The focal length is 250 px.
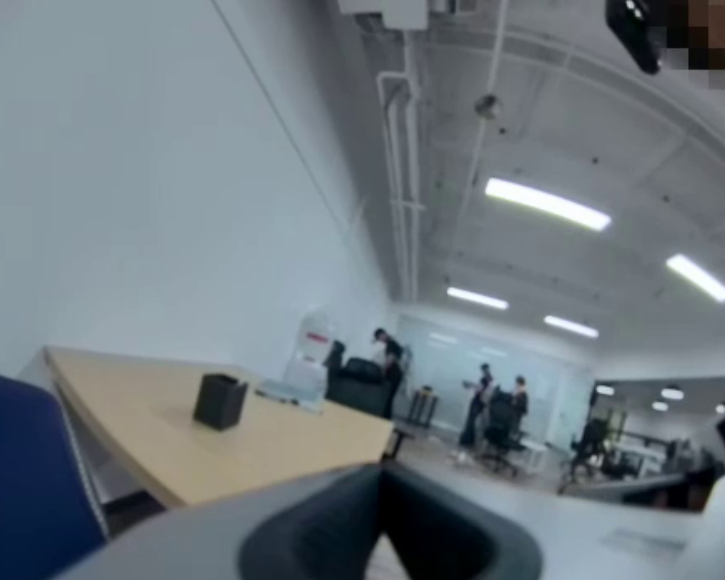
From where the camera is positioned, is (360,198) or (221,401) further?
(360,198)

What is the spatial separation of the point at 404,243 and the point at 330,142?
183.0cm

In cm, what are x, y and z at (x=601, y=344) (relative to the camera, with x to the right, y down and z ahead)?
(517.7, 95.8, 401.9)

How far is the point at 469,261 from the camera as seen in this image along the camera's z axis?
190.45 inches

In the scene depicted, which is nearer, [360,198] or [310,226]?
[310,226]

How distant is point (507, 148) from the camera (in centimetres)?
239.5

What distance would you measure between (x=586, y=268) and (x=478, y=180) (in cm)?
245.9

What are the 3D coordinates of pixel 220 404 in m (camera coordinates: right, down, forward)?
(-0.331, 0.249, 0.494)

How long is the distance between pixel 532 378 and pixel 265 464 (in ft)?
17.76

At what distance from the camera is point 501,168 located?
2673mm

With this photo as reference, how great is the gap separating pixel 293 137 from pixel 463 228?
3.33 metres

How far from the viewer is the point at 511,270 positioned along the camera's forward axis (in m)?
4.44

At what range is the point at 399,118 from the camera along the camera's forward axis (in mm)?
1792

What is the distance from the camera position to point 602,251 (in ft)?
9.47

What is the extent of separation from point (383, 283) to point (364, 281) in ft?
3.61

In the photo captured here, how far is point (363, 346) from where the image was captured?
416.9cm

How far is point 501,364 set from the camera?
4434mm

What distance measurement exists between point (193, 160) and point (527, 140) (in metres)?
2.89

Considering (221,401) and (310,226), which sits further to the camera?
(310,226)

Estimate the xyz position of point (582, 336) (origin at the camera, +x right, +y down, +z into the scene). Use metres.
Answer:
(4.748, 0.808, 4.218)

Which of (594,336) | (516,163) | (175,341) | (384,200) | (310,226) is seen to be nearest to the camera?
(175,341)

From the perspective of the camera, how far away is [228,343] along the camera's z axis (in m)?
1.30

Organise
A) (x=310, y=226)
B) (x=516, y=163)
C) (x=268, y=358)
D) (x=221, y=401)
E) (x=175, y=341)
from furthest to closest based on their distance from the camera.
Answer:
(x=516, y=163) → (x=310, y=226) → (x=268, y=358) → (x=175, y=341) → (x=221, y=401)
